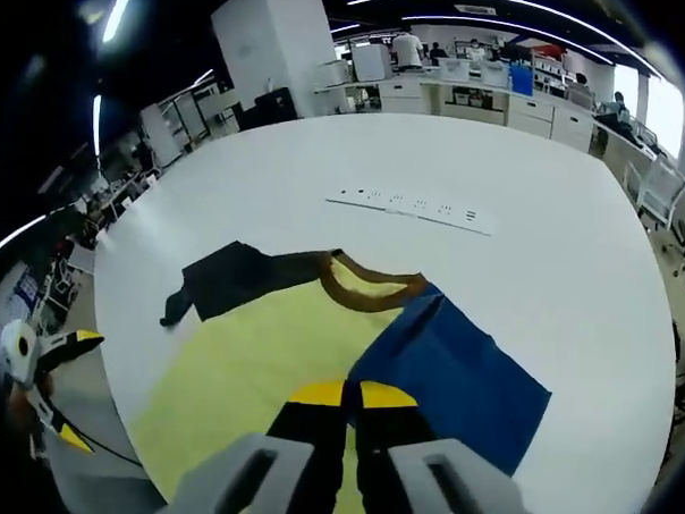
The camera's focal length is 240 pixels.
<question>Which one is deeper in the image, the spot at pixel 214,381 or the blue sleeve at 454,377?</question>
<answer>The spot at pixel 214,381.</answer>
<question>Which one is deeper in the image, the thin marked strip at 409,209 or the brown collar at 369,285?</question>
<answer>The thin marked strip.</answer>
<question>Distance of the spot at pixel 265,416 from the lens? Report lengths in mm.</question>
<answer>The camera is 193 mm from the spot at pixel 265,416.</answer>
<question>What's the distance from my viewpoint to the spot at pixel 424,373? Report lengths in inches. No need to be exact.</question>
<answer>I'd say 7 in.</answer>
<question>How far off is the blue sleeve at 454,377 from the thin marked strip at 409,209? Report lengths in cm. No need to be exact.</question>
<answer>Close to 26 cm.</answer>
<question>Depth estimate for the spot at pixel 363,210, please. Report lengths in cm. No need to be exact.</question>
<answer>Maybe 39 cm.</answer>
